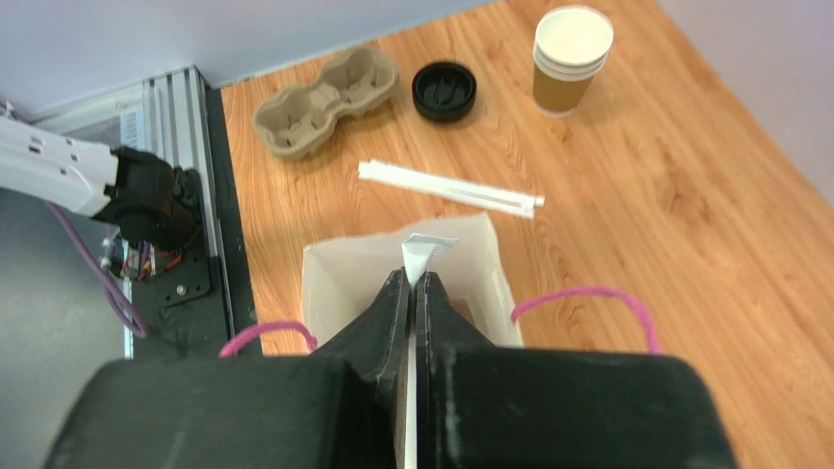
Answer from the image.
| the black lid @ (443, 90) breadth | 3.5 inches |
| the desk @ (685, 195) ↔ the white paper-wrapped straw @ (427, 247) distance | 20.7 inches |
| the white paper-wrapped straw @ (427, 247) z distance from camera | 5.3 inches |
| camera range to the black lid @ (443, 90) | 23.7 inches |
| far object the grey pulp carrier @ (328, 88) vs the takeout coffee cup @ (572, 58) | the grey pulp carrier |
